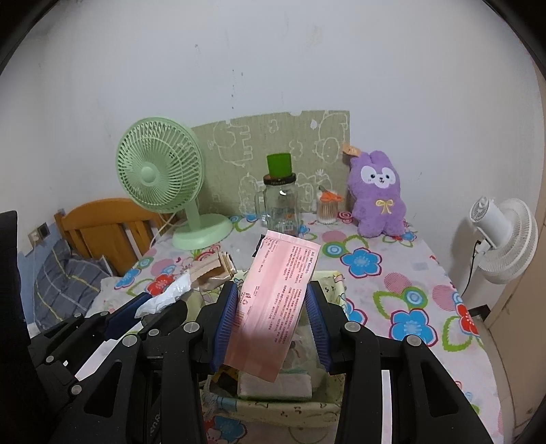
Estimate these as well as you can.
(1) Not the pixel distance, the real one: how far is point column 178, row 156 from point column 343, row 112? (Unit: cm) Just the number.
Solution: 40.5
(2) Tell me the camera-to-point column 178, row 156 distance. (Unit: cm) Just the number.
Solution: 34.4
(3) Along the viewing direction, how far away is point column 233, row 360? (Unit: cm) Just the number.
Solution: 10.5
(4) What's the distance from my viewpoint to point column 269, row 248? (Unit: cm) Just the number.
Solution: 13.8
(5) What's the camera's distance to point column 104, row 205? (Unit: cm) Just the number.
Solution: 65.1
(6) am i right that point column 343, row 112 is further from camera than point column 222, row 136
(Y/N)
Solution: N
